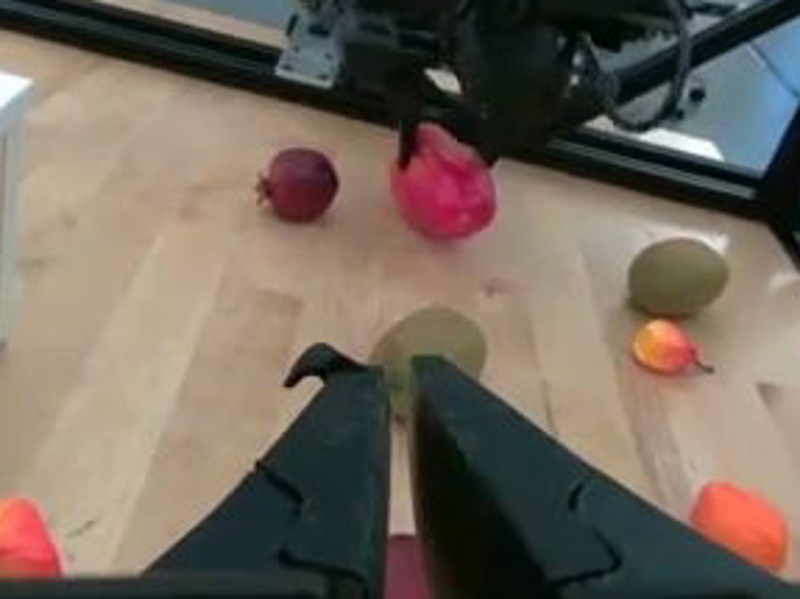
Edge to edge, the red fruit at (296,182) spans 4.9 centimetres.
